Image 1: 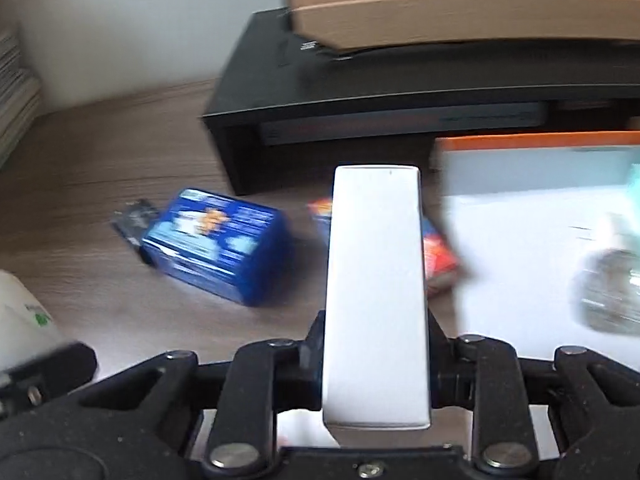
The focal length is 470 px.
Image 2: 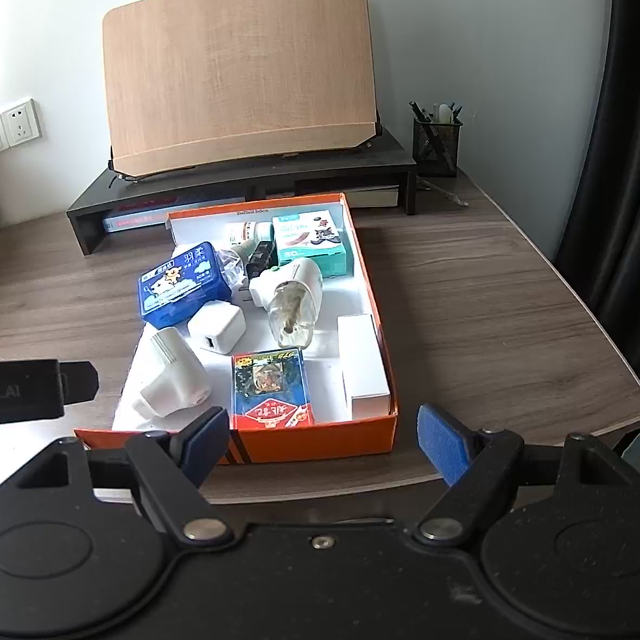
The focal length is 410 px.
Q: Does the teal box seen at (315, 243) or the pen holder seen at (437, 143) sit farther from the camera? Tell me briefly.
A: the pen holder
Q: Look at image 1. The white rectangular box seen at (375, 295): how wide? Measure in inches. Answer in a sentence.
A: I'd say 0.9 in.
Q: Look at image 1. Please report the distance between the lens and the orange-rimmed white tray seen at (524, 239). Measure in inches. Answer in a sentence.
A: The camera is 11.4 in from the orange-rimmed white tray seen at (524, 239).
